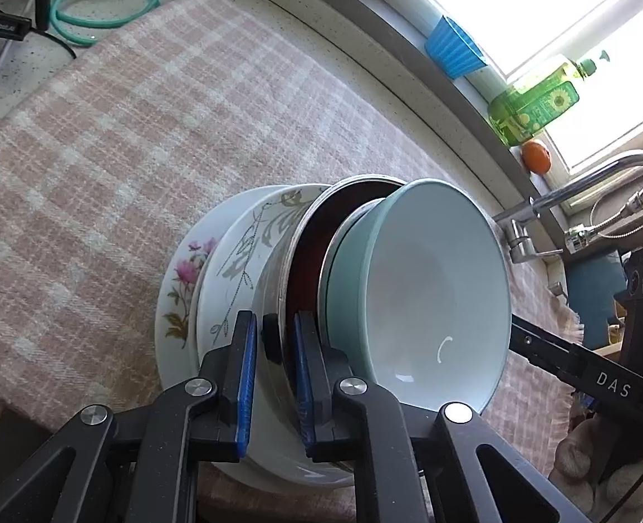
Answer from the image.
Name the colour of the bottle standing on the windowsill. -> Green
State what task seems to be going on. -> Handling stacked dishes by the sink
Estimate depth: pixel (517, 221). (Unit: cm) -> 48.5 cm
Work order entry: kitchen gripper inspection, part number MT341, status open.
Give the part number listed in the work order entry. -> MT341
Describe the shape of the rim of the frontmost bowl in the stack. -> The rim is round.
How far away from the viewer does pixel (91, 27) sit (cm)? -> 22.3 cm
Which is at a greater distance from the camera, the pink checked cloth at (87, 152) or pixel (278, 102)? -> Pixel (278, 102)
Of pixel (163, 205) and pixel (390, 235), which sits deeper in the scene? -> Pixel (163, 205)
